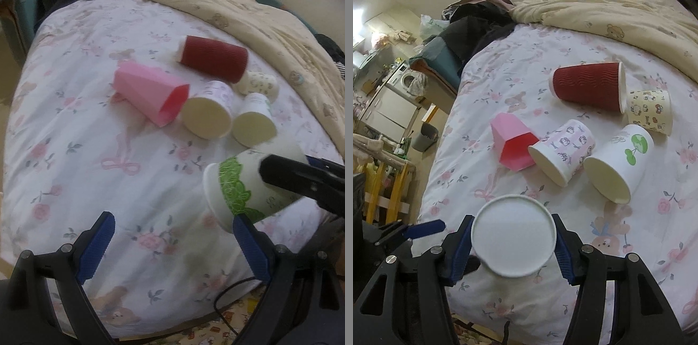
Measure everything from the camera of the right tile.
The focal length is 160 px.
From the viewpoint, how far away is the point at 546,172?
0.751ft

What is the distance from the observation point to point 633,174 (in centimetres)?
13.7

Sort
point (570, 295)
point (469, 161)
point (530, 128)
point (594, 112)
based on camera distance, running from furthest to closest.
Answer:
point (469, 161) → point (530, 128) → point (594, 112) → point (570, 295)

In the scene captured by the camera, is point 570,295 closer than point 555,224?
No

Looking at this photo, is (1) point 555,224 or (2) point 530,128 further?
(2) point 530,128

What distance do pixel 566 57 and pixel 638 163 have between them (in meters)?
0.35

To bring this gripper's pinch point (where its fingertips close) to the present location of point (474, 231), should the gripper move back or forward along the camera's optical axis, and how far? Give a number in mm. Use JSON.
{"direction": "back", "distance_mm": 37}

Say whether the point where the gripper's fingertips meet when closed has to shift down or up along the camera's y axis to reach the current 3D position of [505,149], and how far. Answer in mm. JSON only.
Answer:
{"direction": "up", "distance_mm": 71}

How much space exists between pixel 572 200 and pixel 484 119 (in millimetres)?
264

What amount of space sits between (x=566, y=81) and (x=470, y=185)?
9.69 inches

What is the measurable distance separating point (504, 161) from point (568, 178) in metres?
0.09

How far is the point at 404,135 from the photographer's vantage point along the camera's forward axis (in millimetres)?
1938

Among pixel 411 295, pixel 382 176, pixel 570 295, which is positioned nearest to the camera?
pixel 411 295

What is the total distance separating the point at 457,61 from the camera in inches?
19.27

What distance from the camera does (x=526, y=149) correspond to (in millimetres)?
231

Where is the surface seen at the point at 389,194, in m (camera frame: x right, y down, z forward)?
(-1.694, 0.266, 1.500)

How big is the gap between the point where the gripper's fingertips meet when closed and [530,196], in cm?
11.3

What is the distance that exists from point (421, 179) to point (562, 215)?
144.4 centimetres

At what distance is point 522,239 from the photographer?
0.09 meters

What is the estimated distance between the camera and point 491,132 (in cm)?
33.0

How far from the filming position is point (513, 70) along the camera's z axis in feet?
1.27

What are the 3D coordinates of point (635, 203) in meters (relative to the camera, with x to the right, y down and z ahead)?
(0.142, 0.038, 0.172)

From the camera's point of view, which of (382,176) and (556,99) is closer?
(556,99)

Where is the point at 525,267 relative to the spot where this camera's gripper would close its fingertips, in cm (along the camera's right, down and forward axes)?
(1.0, 1.5, -4.4)

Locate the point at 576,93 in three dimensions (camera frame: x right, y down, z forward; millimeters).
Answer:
(84, -127, 235)

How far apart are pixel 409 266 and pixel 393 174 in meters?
2.27

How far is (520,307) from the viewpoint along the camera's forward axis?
6.30 inches
